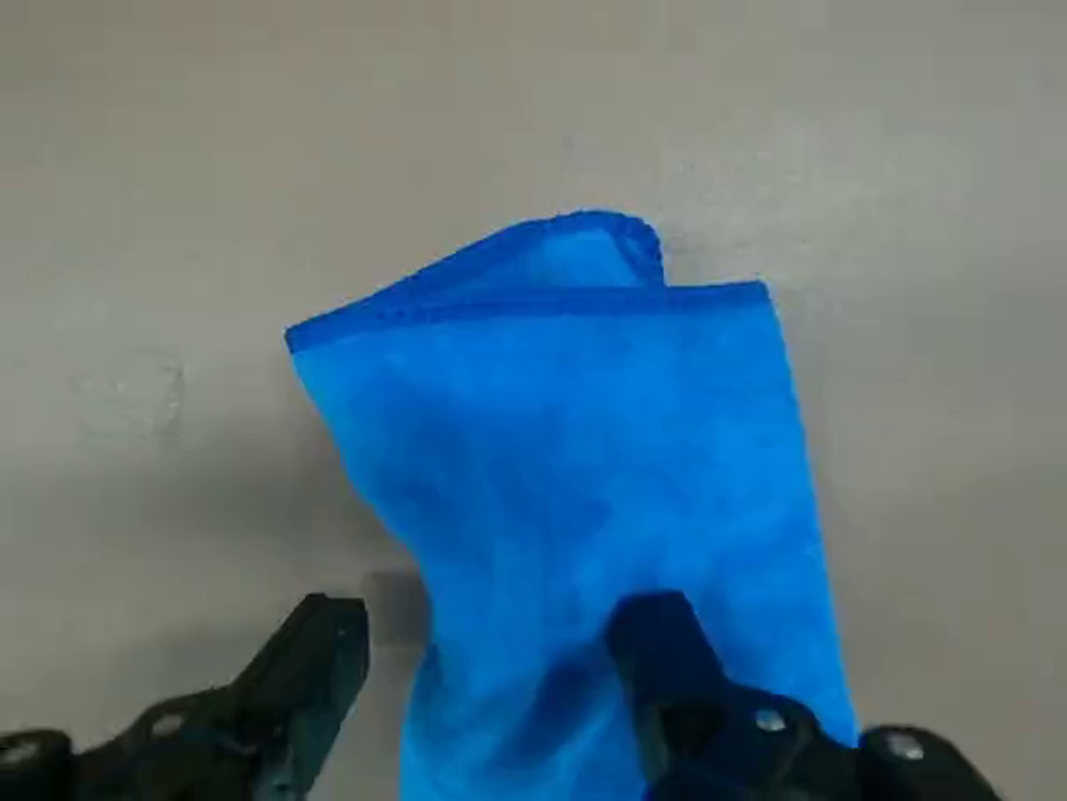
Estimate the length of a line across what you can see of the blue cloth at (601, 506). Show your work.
True size ≈ 8.6 cm
Edge pixels: (412, 553), (807, 455)
Size in the image = √((807 - 412)² + (553 - 455)²) = 407 px
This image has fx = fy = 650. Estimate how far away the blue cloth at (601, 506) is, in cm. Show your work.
Distance from the camera = focal length × true size / size in the image = 650 × 8.6 / 407 = 13.7 cm
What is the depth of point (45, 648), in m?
0.17
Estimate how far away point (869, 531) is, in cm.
17.3
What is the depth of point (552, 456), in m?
0.13
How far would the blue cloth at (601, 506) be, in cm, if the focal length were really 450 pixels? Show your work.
Distance from the camera = focal length × true size / size in the image = 450 × 8.6 / 407 = 9.5 cm
